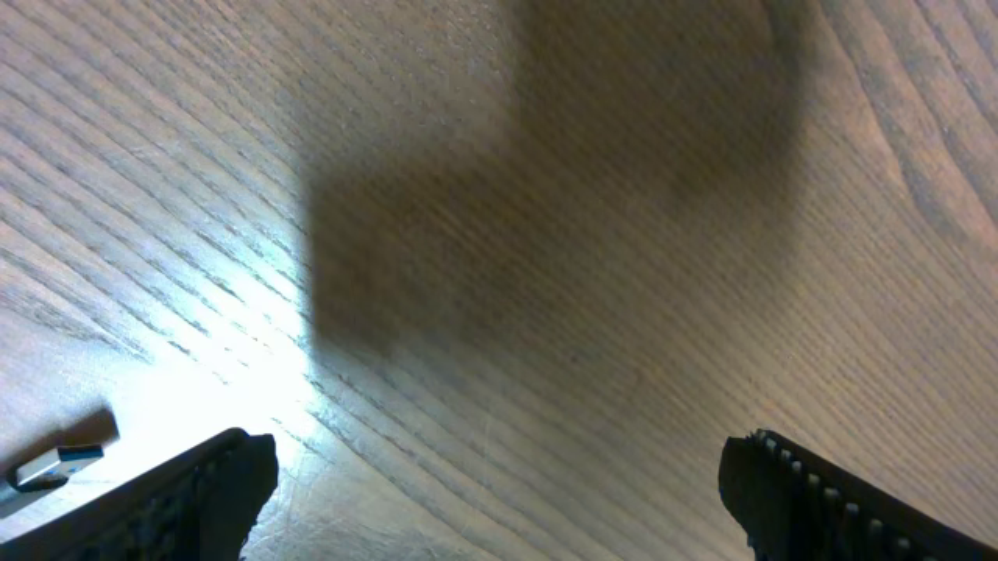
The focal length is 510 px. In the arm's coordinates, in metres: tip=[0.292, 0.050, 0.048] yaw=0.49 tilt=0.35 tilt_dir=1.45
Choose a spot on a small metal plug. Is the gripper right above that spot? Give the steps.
Small metal plug: pixel (58, 465)
Where the gripper would land: (460, 358)
Offset right in the image ≈ -0.109 m
Offset up in the image ≈ -0.024 m
Image right, in the arm's axes = (cos(yaw), sin(yaw)) = (cos(0.49), sin(0.49)) = (0.882, 0.471)
Image up, in the arm's axes = (-sin(yaw), cos(yaw)) = (-0.471, 0.882)
Move = offset right · image right + offset up · image up = -0.109 · (0.882, 0.471) + (-0.024) · (-0.471, 0.882) = (-0.085, -0.073) m
Goal = tip + move = (0.292, 0.050) + (-0.085, -0.073) = (0.207, -0.023) m
Distance to move = √((-0.085)² + (-0.073)²) = 0.112 m
Lined up (within 0.02 m)? 0.112 ≥ 0.02, so no
